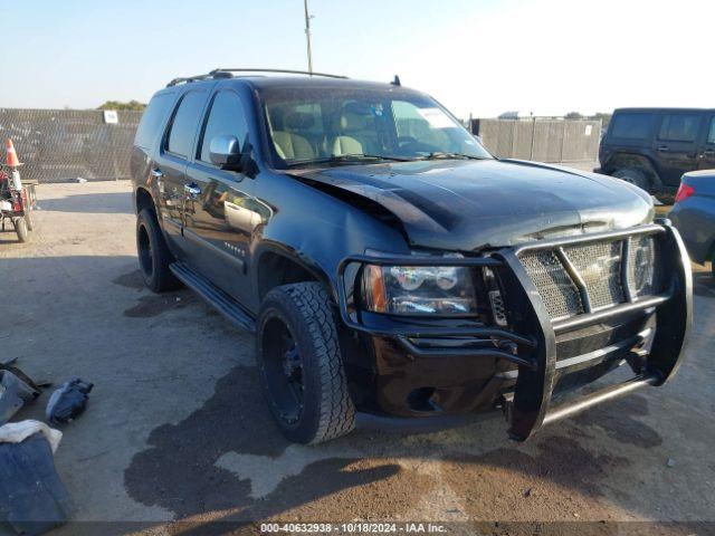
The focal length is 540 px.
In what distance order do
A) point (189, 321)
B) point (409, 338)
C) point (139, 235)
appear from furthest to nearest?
1. point (139, 235)
2. point (189, 321)
3. point (409, 338)

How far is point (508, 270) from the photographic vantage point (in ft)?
6.82

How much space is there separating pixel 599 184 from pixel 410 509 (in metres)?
1.87

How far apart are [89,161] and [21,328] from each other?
13.6 m

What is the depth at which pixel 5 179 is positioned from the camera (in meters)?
8.05

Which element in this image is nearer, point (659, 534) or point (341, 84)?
point (659, 534)

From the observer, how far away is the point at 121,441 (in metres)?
3.04

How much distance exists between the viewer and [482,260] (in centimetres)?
211

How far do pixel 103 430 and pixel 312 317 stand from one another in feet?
5.19

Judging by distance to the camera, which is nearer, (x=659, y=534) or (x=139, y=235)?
(x=659, y=534)

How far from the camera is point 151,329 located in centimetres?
466

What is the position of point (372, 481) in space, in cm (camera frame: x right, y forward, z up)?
(8, 270, -107)

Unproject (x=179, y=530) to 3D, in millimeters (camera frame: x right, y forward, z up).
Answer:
(-784, 2381, -1157)

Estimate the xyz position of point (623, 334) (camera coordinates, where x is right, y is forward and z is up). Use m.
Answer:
(1.25, 2.53, -0.31)

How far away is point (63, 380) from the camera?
3.74 meters

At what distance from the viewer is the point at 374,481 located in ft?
8.85

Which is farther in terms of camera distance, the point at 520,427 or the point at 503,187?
the point at 503,187

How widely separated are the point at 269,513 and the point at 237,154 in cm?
196

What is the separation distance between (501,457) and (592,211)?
53.9 inches

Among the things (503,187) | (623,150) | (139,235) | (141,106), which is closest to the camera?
(503,187)

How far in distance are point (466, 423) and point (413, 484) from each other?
0.51 m

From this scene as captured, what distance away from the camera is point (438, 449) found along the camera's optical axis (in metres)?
2.96

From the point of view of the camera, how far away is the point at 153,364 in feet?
13.0
